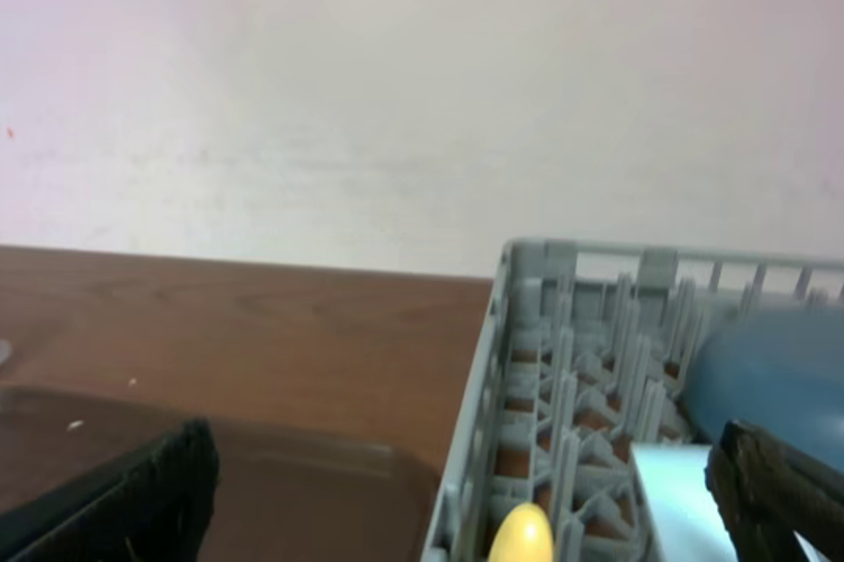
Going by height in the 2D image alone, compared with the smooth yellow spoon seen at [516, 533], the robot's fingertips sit higher.
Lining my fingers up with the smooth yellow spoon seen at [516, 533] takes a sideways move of 1.2 in to the right.
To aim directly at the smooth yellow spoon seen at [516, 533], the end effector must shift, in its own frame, down.
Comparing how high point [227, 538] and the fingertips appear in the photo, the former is lower.
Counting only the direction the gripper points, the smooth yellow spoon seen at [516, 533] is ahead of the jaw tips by 4.5 in.
